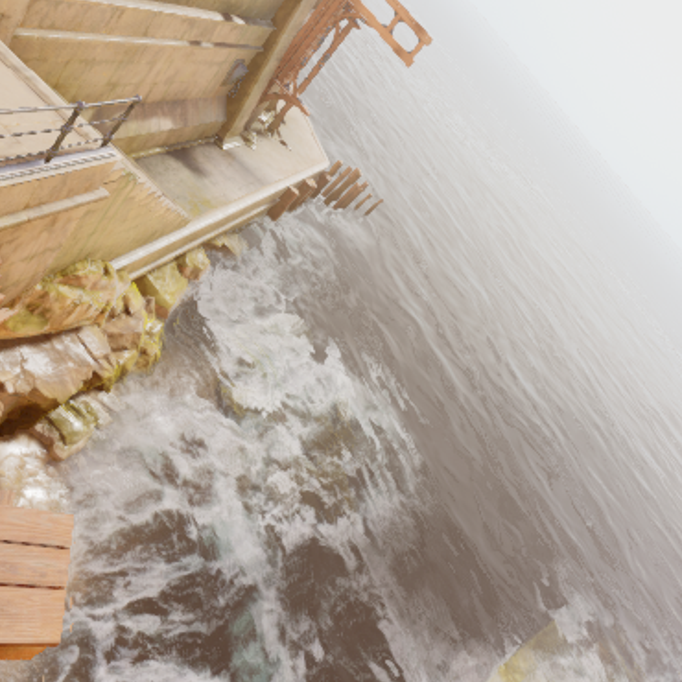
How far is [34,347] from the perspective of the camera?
34.8 feet

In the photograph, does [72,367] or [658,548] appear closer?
[72,367]

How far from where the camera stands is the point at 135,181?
10.3 metres

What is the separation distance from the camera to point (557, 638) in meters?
17.5

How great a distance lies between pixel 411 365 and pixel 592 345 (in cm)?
3225

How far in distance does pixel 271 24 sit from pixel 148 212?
854 cm

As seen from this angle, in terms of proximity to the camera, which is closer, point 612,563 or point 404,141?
point 612,563

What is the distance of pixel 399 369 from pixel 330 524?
9750mm

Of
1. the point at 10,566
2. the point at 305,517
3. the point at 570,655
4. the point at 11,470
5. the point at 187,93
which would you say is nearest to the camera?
the point at 10,566

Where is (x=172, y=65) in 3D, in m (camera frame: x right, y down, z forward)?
(-3.89, -6.45, 14.55)

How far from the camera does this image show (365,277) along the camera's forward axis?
26.8 metres

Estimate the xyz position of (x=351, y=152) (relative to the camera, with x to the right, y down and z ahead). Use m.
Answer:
(0.79, -11.56, 36.87)

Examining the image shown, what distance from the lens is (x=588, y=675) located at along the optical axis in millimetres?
17779

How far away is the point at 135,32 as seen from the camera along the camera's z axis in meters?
12.3

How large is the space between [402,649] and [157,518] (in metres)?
6.92

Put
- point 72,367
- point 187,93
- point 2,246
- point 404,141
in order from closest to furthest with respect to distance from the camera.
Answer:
1. point 2,246
2. point 72,367
3. point 187,93
4. point 404,141

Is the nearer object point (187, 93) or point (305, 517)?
point (305, 517)

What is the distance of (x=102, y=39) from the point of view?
1139 cm

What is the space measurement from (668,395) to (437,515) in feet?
174

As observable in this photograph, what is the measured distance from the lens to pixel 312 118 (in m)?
35.7

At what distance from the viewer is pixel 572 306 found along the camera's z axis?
178 ft

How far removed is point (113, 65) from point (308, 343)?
9.69m

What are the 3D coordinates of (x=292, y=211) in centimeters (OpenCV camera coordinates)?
(-179, -501, 2343)
